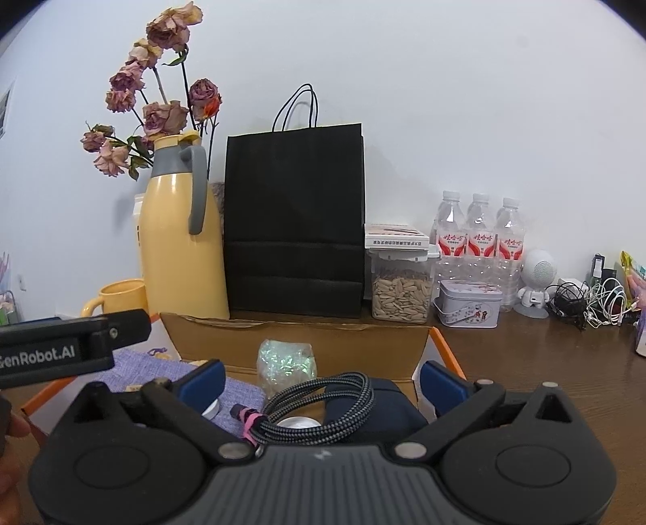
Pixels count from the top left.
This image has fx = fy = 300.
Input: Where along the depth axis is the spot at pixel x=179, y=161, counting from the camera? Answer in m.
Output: About 0.38 meters from the camera.
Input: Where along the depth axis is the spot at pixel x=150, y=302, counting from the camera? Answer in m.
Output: About 0.43 meters from the camera.
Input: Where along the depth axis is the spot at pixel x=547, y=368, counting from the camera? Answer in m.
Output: About 0.32 meters from the camera.
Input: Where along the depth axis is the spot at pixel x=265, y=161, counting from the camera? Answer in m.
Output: About 0.49 meters from the camera.
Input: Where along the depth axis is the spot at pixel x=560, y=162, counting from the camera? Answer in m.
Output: About 0.46 meters from the camera.
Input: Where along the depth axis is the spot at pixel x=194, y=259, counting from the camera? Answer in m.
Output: About 0.41 meters from the camera.
